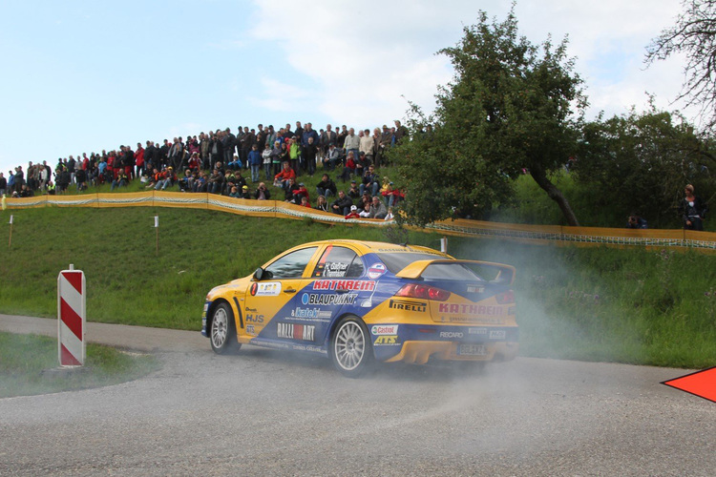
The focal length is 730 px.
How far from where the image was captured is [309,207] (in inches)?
1022

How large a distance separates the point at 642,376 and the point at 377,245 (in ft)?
11.4

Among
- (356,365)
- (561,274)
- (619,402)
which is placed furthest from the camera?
(561,274)

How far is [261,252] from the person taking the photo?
2261cm

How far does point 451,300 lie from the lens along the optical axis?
27.2ft

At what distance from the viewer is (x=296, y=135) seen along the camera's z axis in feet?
104

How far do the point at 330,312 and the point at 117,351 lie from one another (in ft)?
11.8

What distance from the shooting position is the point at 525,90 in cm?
1917

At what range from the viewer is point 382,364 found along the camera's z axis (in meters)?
8.73

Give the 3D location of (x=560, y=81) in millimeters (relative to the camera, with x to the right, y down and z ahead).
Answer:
(5673, -4392, 20312)

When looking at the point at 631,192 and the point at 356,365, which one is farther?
the point at 631,192

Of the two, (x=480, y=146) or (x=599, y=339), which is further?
(x=480, y=146)

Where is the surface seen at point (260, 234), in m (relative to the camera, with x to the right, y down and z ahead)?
(-3.37, -0.15, 25.02)

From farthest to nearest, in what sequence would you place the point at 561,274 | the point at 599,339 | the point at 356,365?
1. the point at 561,274
2. the point at 599,339
3. the point at 356,365

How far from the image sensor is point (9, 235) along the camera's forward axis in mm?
32375

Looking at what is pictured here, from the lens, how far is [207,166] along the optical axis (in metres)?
36.0

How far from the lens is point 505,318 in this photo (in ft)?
28.6

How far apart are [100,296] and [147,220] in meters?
8.87

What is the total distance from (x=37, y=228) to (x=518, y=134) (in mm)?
23152

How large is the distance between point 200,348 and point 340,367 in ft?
12.0

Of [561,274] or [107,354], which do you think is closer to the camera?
[107,354]

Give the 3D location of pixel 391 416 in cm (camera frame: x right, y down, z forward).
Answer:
(29, 151, 614)

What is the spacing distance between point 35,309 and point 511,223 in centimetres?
1342
